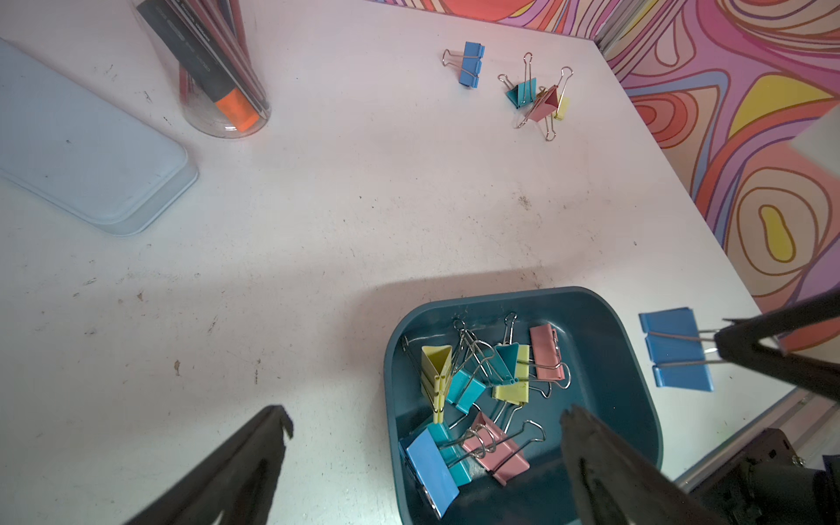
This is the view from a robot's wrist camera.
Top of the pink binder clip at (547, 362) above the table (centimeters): 4.3
